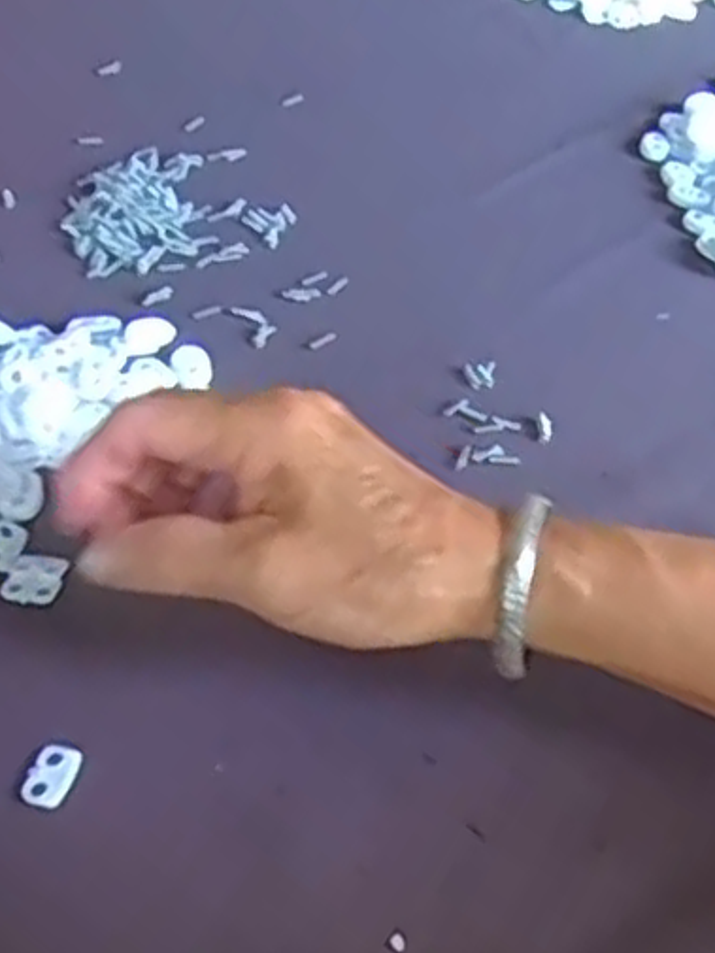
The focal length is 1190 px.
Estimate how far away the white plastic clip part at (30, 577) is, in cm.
40.7
